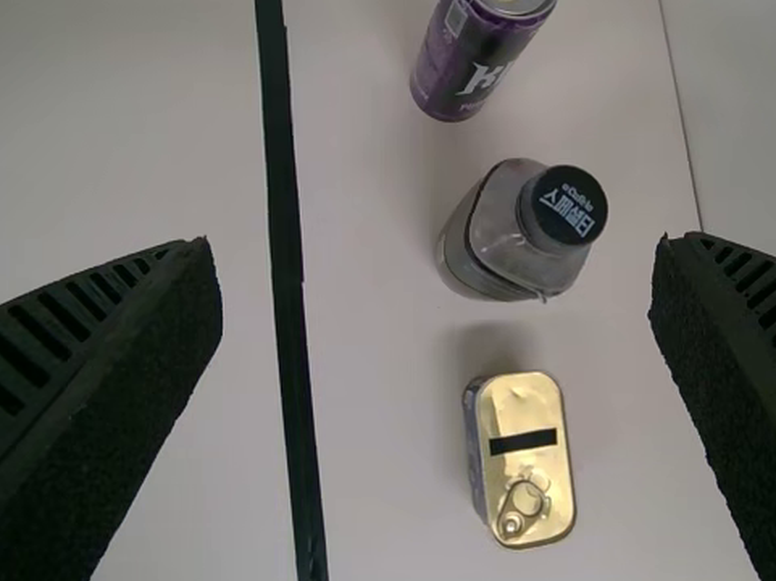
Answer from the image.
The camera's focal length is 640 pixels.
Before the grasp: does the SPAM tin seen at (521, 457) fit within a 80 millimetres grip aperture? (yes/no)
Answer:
Yes
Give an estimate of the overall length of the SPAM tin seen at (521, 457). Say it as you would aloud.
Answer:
Ninety-nine millimetres
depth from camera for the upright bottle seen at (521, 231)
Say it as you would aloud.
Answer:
Two hundred ninety-eight millimetres
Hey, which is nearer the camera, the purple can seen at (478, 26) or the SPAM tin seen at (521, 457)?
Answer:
The purple can
